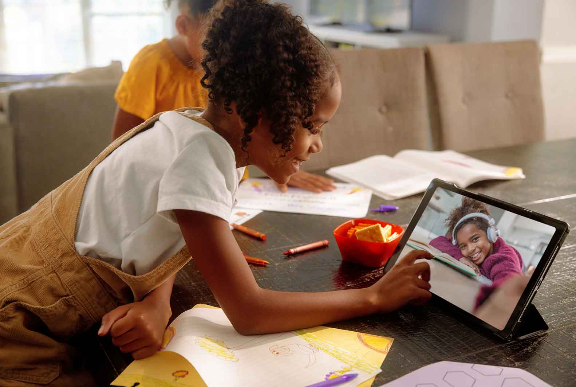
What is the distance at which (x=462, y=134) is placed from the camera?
2285mm

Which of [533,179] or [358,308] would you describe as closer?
[358,308]

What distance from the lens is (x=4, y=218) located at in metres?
2.39

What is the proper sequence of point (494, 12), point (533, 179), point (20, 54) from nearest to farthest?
point (533, 179) < point (494, 12) < point (20, 54)

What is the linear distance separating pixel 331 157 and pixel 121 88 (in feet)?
2.54

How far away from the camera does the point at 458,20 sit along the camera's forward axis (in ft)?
11.5

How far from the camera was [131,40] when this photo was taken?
5.82 metres

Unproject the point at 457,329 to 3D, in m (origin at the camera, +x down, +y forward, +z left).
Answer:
(0.19, 0.80, -0.24)

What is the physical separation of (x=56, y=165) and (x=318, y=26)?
283cm

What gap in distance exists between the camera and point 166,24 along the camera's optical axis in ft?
19.1

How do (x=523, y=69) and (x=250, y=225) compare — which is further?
(x=523, y=69)

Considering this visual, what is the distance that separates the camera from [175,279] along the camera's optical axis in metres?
0.97

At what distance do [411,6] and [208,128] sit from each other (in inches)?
131

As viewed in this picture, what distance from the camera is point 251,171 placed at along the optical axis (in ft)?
6.93

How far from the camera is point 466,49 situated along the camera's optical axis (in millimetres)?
2242

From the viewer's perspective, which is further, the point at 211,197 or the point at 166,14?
the point at 166,14

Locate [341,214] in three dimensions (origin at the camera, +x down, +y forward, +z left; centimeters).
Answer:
(5, 126, -12)

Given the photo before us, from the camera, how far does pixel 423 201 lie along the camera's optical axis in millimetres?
986

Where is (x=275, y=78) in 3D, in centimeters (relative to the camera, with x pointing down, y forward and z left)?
(-16, 79, 2)

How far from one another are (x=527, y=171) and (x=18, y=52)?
5.21 metres

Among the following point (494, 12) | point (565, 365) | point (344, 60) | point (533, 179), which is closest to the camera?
point (565, 365)

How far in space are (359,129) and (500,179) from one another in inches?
27.6

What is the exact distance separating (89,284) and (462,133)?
178 centimetres
